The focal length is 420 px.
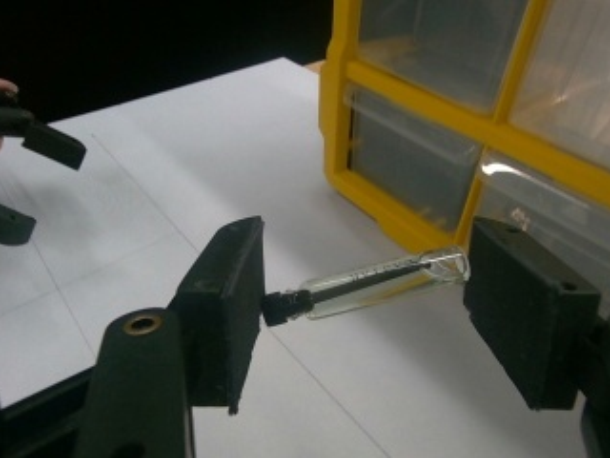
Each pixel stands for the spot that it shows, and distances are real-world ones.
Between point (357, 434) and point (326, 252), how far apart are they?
0.136 metres

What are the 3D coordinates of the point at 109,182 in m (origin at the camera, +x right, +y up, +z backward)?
(-0.177, 0.043, -0.387)

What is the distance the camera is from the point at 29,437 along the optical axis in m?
0.060

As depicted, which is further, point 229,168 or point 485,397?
point 229,168

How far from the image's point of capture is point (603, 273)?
214mm

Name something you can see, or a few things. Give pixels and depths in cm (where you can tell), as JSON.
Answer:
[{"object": "small glass vial", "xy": [384, 279]}, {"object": "cabinet", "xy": [498, 144], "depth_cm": 22.5}]

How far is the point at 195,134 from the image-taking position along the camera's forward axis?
450mm

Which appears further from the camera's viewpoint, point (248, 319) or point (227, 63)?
point (227, 63)

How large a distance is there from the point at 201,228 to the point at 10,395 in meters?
0.161

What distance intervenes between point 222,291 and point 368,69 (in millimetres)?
254

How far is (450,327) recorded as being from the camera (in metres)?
0.270

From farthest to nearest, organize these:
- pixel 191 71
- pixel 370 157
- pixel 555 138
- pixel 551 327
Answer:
pixel 191 71
pixel 370 157
pixel 555 138
pixel 551 327

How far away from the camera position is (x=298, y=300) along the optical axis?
0.083 metres

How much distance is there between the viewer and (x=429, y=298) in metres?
0.287

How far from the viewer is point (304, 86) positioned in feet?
1.778

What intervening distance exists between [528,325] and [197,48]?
1250 mm

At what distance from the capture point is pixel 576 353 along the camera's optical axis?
0.068 metres

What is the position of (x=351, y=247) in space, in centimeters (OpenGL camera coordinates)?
(3.7, -1.4, -32.6)
